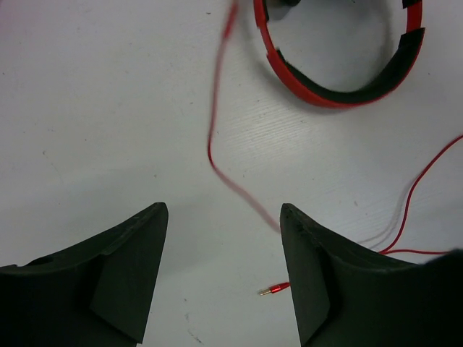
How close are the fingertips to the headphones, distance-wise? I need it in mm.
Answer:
~213 mm.
